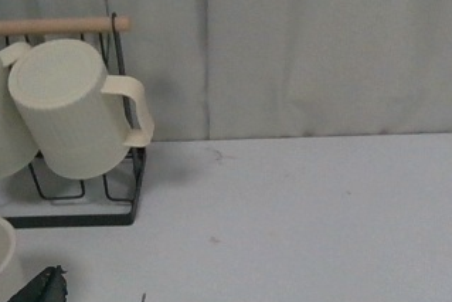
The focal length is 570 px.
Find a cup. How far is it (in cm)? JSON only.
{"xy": [64, 92], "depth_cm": 42.8}
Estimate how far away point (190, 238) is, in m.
0.512
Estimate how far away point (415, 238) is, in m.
0.507
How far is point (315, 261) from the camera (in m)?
0.483
